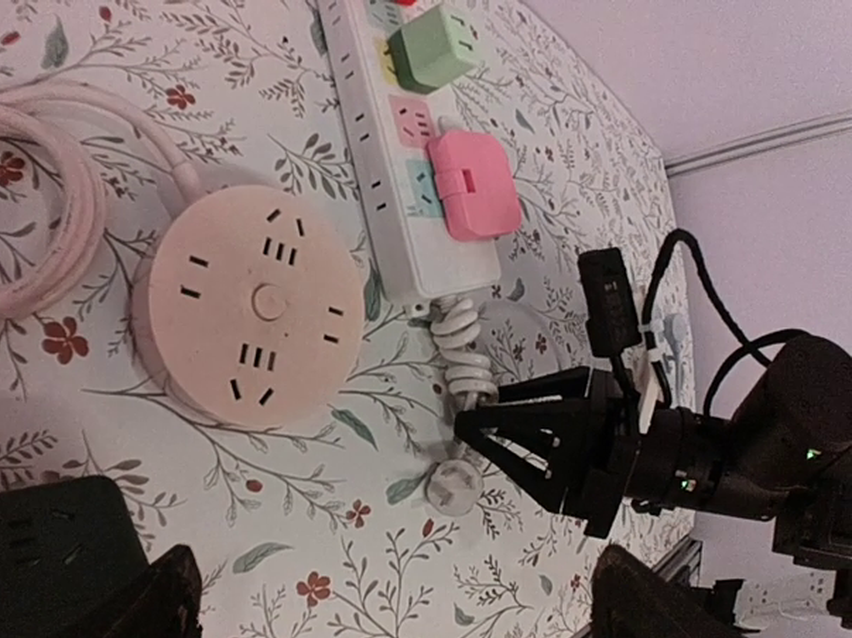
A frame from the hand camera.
Since the pink cube socket @ (474, 179) won't move, the round pink socket @ (250, 302) must go to the right in the image to meet it.
In image terms, the vertical direction the round pink socket @ (250, 302) must move to reach the pink cube socket @ (474, 179) is up.
